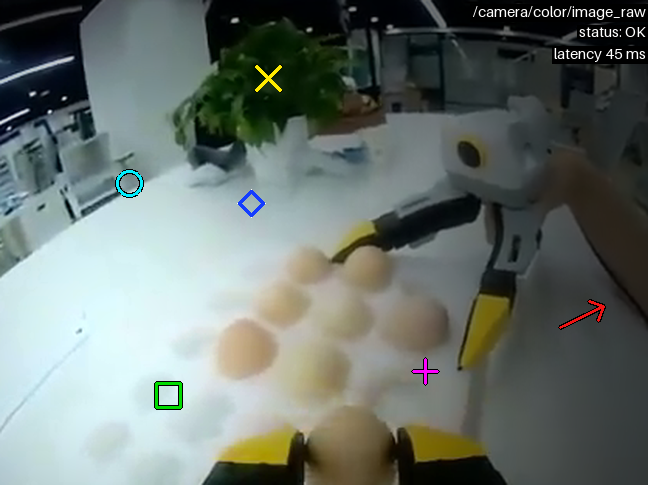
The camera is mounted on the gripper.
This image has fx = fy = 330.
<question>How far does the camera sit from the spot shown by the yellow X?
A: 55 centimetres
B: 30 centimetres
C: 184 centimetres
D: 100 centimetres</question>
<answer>A: 55 centimetres</answer>
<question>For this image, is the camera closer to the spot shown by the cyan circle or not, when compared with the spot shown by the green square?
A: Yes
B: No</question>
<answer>B: No</answer>
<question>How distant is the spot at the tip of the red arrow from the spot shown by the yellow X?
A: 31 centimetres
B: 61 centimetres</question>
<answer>B: 61 centimetres</answer>
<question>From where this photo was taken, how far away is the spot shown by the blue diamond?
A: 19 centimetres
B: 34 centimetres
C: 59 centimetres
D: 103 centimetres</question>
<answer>C: 59 centimetres</answer>
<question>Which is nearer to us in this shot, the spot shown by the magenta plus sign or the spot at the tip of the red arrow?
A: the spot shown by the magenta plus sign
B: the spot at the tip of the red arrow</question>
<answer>A: the spot shown by the magenta plus sign</answer>
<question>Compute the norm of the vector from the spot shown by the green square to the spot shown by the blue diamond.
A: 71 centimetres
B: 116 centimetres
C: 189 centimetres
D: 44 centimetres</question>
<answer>D: 44 centimetres</answer>
